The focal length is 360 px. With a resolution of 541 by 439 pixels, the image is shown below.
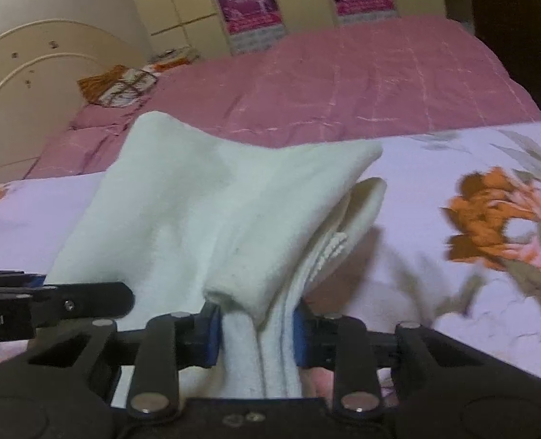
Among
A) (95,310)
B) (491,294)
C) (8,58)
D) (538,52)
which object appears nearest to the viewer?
(95,310)

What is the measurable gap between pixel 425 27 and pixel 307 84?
0.78 meters

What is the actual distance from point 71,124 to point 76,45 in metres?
0.47

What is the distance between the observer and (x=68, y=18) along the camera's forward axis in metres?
1.52

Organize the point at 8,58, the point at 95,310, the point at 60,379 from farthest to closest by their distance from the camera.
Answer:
1. the point at 8,58
2. the point at 95,310
3. the point at 60,379

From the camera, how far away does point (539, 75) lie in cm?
189.3

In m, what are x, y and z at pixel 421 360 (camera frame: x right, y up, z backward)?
(0.034, -0.032, -0.072)

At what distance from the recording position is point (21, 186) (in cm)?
53.9

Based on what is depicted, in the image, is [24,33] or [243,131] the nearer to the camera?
[243,131]

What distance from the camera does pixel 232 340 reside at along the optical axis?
0.423ft

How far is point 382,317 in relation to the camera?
22.0cm

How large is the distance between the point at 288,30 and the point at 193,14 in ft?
2.16

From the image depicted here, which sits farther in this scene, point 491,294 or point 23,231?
point 23,231

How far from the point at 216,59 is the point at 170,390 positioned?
2034 millimetres

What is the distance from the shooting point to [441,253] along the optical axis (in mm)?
242

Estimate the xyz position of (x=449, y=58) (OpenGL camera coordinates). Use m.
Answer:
(0.639, 0.570, -1.074)

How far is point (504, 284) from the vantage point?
0.675ft

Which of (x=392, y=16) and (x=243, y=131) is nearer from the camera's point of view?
(x=243, y=131)

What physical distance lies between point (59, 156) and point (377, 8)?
1.98 meters

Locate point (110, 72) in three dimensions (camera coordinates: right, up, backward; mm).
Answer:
(-899, 833, -1772)

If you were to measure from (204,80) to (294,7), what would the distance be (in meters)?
0.91

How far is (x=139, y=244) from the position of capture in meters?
0.20

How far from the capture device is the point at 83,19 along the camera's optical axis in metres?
1.64
